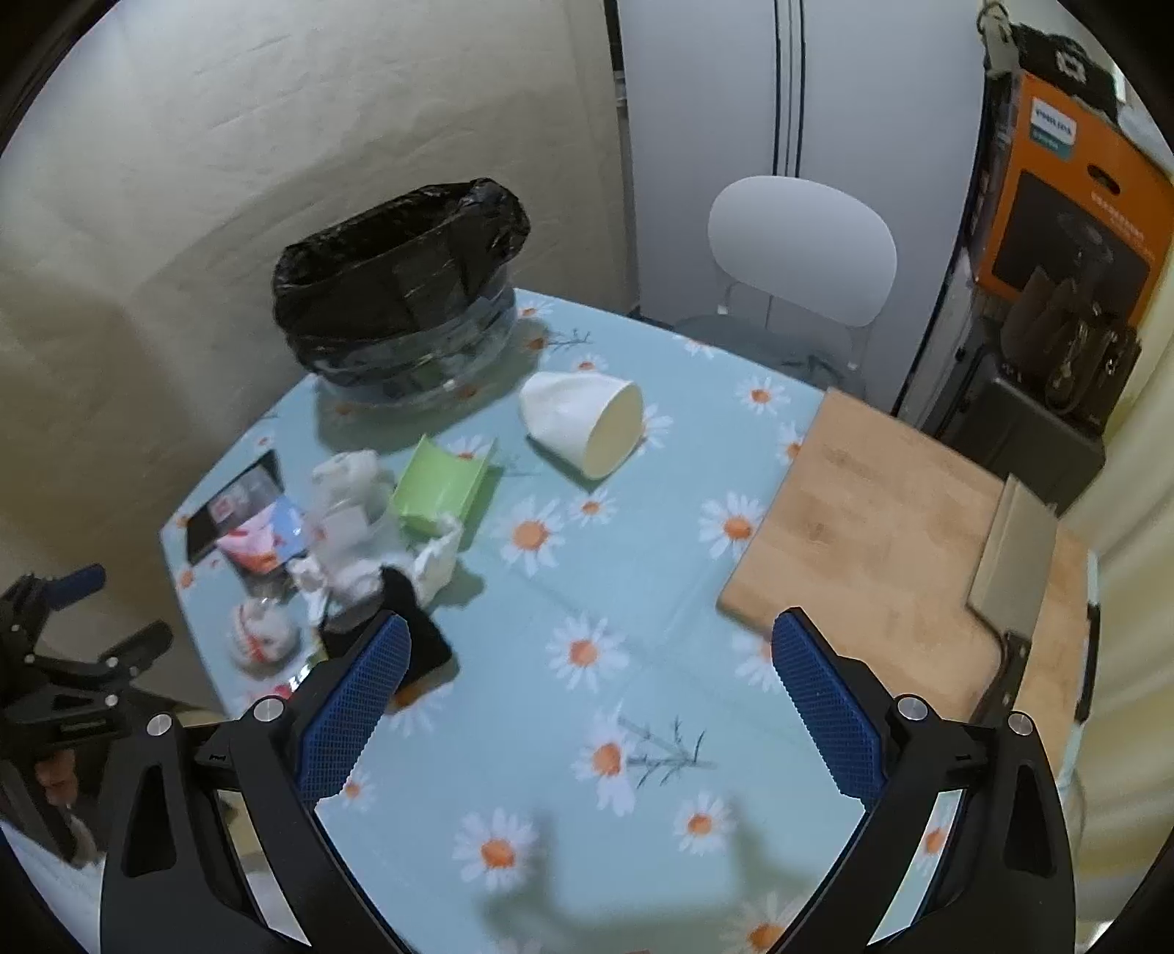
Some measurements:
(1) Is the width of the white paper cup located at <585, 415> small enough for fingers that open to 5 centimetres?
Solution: No
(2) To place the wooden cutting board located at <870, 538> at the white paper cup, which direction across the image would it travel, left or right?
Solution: Left
